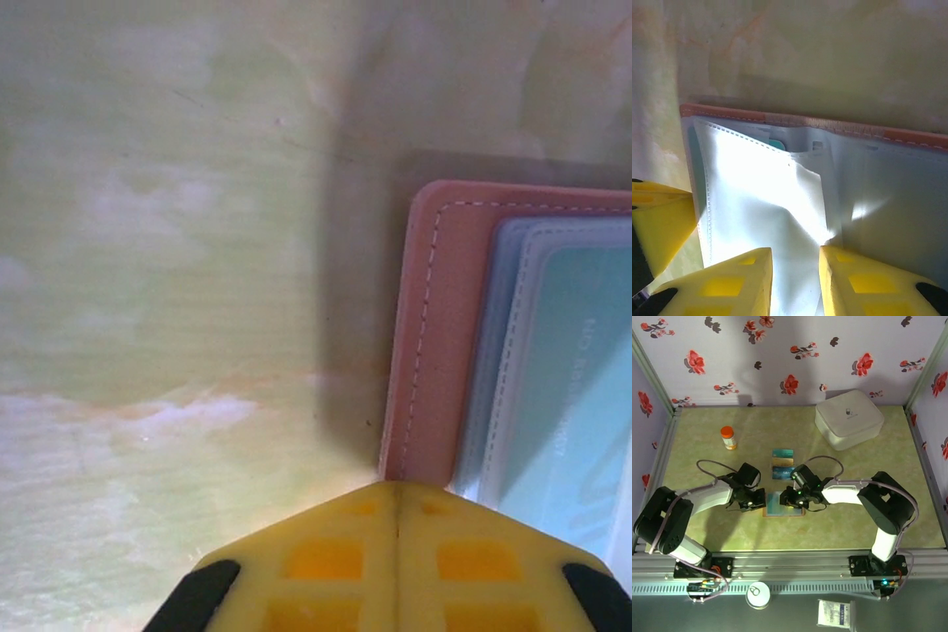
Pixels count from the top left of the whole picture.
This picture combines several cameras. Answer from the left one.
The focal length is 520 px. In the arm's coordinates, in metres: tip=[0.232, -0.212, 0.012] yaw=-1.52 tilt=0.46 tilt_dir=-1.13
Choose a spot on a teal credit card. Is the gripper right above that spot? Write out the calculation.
Teal credit card: at (591, 382)
Spot straight below the gripper: (398, 477)
Offset right in the image ≈ 0.042 m
Offset up in the image ≈ 0.012 m
Image right, in the arm's axes = (cos(yaw), sin(yaw)) = (cos(-1.52), sin(-1.52)) = (0.051, -0.999)
Image up, in the arm's axes = (-sin(yaw), cos(yaw)) = (0.999, 0.051)
Move = offset right × image right + offset up × image up = 0.042 × (0.051, -0.999) + 0.012 × (0.999, 0.051) = (0.014, -0.041) m
Target = tip + move = (0.232, -0.212) + (0.014, -0.041) = (0.246, -0.253) m
Distance to move = √(0.014² + (-0.041)²) = 0.043 m
Lined up (within 0.02 m)? 0.043 ≥ 0.02, so no
